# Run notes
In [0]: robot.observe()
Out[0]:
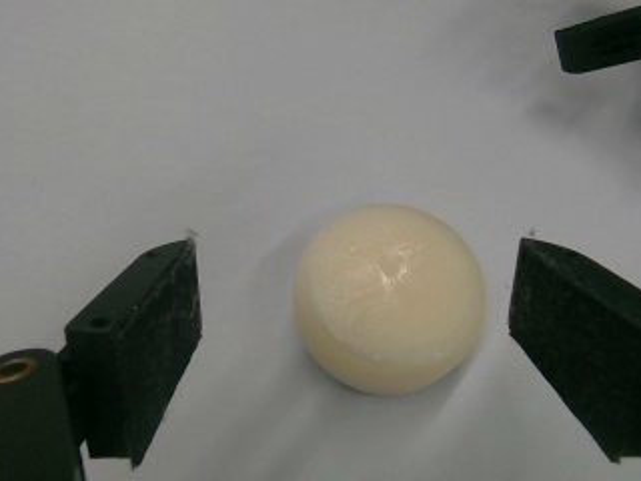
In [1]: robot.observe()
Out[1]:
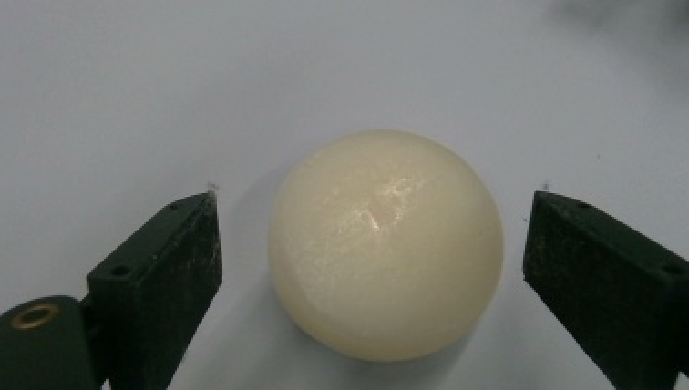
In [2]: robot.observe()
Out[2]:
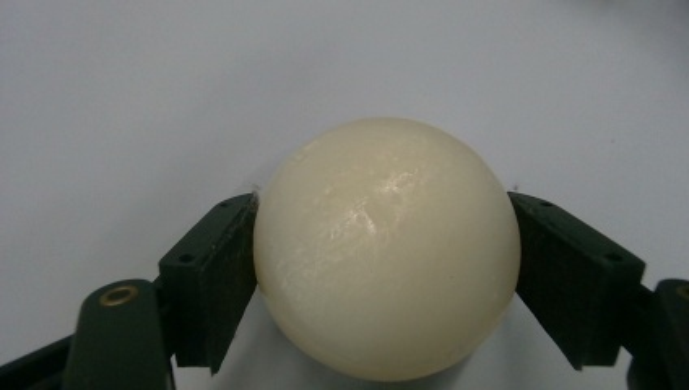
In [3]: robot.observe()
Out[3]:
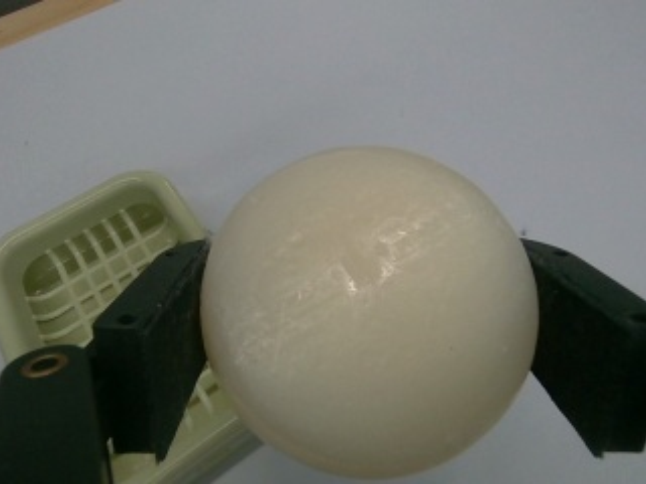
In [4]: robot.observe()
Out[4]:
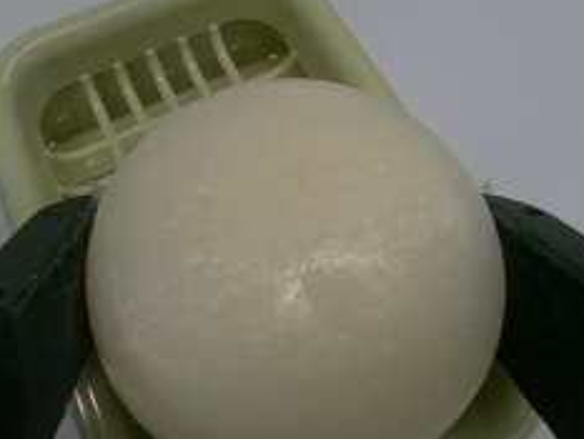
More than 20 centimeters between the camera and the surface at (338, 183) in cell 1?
No

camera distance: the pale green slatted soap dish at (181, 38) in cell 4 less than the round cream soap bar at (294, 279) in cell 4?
No

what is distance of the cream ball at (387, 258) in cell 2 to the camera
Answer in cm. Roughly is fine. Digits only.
7

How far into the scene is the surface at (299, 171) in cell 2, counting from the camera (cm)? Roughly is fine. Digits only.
8

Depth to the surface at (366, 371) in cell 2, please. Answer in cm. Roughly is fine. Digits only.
7

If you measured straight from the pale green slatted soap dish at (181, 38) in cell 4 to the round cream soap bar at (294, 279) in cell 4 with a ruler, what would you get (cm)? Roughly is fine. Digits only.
9

